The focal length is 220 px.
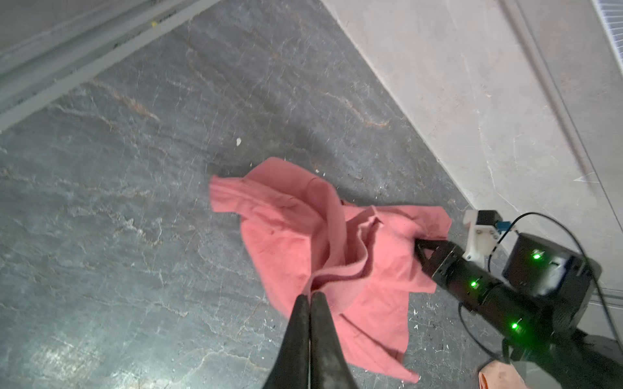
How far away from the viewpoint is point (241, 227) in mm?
285

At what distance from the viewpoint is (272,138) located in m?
0.329

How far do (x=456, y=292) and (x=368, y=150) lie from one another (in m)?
0.263

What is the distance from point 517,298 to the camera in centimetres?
27.3

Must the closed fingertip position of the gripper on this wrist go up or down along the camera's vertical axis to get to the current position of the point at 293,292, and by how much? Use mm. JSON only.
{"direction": "down", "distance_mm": 83}

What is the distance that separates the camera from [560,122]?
0.399 meters

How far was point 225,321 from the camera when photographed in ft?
0.851

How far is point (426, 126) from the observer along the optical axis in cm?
54.0

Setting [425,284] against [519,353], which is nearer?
[519,353]

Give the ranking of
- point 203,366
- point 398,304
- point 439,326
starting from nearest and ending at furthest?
point 203,366, point 398,304, point 439,326

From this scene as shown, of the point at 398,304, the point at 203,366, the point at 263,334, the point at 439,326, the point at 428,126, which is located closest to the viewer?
the point at 203,366

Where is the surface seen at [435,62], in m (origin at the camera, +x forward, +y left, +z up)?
(0.432, -0.247, 0.227)

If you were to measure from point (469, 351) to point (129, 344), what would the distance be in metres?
0.639

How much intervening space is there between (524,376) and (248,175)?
2.950 feet

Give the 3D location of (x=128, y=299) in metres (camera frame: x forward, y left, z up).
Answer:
(0.220, 0.185, -0.109)

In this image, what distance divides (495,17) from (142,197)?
1.828 feet

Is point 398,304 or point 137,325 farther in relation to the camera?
point 398,304

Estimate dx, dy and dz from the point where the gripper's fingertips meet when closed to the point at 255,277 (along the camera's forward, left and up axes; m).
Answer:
(0.191, 0.073, -0.062)

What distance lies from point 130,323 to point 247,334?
12.2 cm

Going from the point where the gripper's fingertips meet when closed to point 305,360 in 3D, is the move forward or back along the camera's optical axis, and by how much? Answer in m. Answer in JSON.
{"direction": "back", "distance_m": 0.032}

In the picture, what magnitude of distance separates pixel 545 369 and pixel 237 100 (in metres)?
0.473

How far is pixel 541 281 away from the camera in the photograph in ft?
0.808

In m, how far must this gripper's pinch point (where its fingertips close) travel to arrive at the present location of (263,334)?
0.232

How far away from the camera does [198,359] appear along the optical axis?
0.789 feet

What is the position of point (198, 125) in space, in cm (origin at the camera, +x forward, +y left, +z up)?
(28.0, 14.5, 7.2)

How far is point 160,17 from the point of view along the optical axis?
0.291m

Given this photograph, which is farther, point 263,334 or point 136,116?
point 263,334
